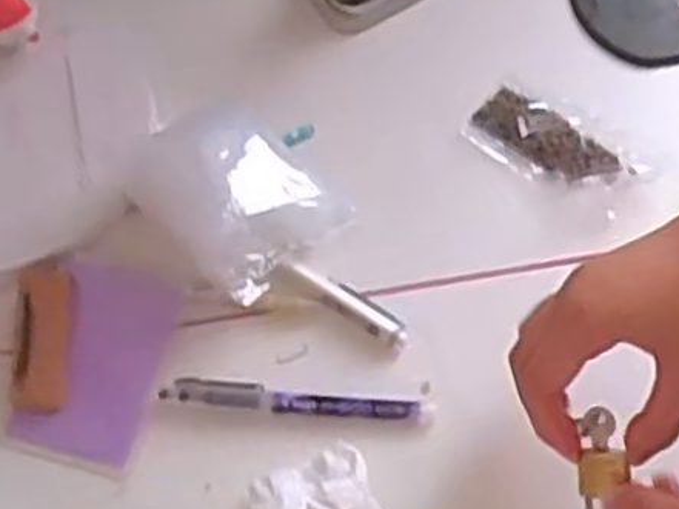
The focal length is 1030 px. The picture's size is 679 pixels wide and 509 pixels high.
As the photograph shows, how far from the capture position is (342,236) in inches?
20.61

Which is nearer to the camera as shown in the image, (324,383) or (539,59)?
(324,383)

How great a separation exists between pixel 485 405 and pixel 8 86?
0.303 meters

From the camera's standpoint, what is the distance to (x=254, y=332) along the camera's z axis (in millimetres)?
514

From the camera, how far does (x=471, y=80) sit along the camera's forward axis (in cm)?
56.7

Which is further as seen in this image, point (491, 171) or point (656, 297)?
point (491, 171)

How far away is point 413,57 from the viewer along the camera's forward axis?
0.573 m

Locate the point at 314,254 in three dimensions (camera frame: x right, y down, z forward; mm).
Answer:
(-12, 0, 518)

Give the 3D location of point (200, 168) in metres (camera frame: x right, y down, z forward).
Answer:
(-0.067, -0.042, 0.505)

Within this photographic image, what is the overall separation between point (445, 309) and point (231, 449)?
0.414 ft

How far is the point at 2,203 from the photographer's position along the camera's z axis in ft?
1.735

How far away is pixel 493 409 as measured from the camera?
0.490m

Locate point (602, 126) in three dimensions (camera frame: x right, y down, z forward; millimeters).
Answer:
(141, -69, 548)

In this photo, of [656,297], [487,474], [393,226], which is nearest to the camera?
[656,297]

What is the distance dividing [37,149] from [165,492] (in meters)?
0.190

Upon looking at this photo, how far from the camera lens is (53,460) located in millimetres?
490

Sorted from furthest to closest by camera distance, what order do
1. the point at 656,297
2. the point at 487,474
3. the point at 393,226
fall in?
1. the point at 393,226
2. the point at 487,474
3. the point at 656,297

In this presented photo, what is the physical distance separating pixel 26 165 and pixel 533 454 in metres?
0.294

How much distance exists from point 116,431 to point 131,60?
7.86 inches

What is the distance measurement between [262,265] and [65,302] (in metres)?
0.102

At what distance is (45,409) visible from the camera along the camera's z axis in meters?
0.499

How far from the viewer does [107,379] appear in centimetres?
50.9
